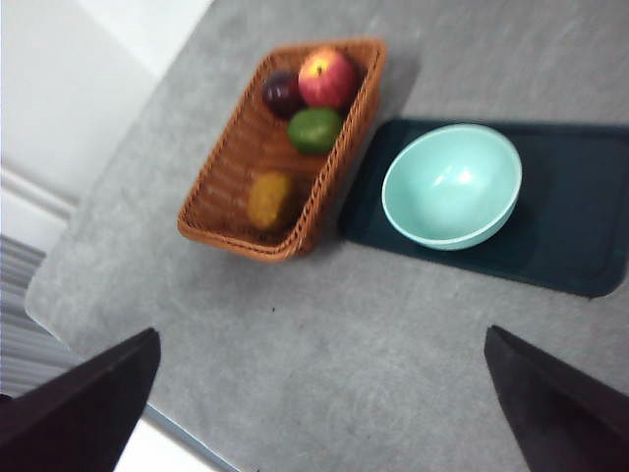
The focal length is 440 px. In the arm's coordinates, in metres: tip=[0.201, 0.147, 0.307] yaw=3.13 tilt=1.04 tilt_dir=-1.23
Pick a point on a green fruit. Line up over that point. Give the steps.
Green fruit: pixel (313, 130)
Going straight down, the gripper lands at: (514, 457)
Error right in the image ~ -0.128 m
Error up in the image ~ 0.329 m
Image right, in the arm's axes = (cos(yaw), sin(yaw)) = (cos(3.13), sin(3.13)) = (-1.000, 0.012)
Image up, in the arm's axes = (-sin(yaw), cos(yaw)) = (-0.012, -1.000)
Move = error right * image right + error up * image up = -0.128 * (-1.000, 0.012) + 0.329 * (-0.012, -1.000) = (0.124, -0.331) m
New position = tip + move = (0.201, 0.147) + (0.124, -0.331) = (0.325, -0.184) m
Length of the move = sqrt(0.124**2 + (-0.331)**2) = 0.353 m
Already lined up (within 0.02 m)? 0.353 >= 0.02, so no
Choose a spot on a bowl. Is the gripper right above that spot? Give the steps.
Bowl: pixel (450, 187)
Going straight down, the gripper lands at: (514, 457)
Error right in the image ~ -0.003 m
Error up in the image ~ 0.236 m
Image right, in the arm's axes = (cos(yaw), sin(yaw)) = (cos(3.13), sin(3.13)) = (-1.000, 0.012)
Image up, in the arm's axes = (-sin(yaw), cos(yaw)) = (-0.012, -1.000)
Move = error right * image right + error up * image up = -0.003 * (-1.000, 0.012) + 0.236 * (-0.012, -1.000) = (0.000, -0.236) m
New position = tip + move = (0.201, 0.147) + (0.000, -0.236) = (0.201, -0.089) m
Length of the move = sqrt(0.000**2 + (-0.236)**2) = 0.236 m
Lined up (within 0.02 m)? 0.236 >= 0.02, so no
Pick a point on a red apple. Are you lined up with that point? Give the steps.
Red apple: pixel (328, 78)
Going straight down, the gripper lands at: (514, 457)
Error right in the image ~ -0.097 m
Error up in the image ~ 0.378 m
Image right, in the arm's axes = (cos(yaw), sin(yaw)) = (cos(3.13), sin(3.13)) = (-1.000, 0.012)
Image up, in the arm's axes = (-sin(yaw), cos(yaw)) = (-0.012, -1.000)
Move = error right * image right + error up * image up = -0.097 * (-1.000, 0.012) + 0.378 * (-0.012, -1.000) = (0.092, -0.379) m
New position = tip + move = (0.201, 0.147) + (0.092, -0.379) = (0.293, -0.232) m
Length of the move = sqrt(0.092**2 + (-0.379)**2) = 0.390 m
Lined up (within 0.02 m)? 0.390 >= 0.02, so no
